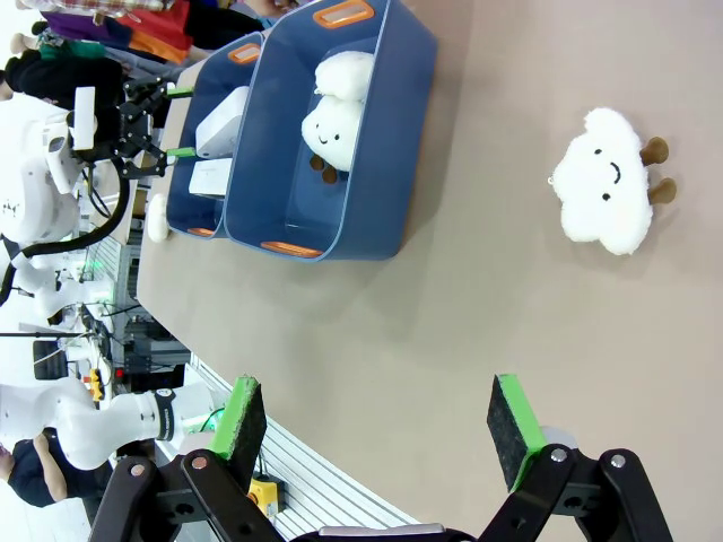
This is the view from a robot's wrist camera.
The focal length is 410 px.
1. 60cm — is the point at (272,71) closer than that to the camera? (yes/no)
Yes
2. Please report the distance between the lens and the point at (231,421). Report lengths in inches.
Approx. 4.2in
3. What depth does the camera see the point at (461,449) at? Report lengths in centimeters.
Approx. 34.3cm
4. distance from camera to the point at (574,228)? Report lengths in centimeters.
Approx. 26.4cm
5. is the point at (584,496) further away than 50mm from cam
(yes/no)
Yes
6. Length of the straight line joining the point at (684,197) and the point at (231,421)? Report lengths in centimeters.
Approx. 31.6cm
